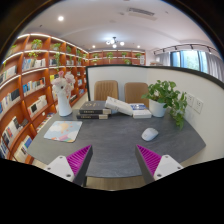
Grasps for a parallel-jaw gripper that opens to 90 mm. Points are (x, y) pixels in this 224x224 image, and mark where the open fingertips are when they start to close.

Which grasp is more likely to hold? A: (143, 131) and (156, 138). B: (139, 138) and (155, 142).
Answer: A

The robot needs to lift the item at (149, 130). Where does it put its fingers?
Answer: [[141, 133], [156, 137]]

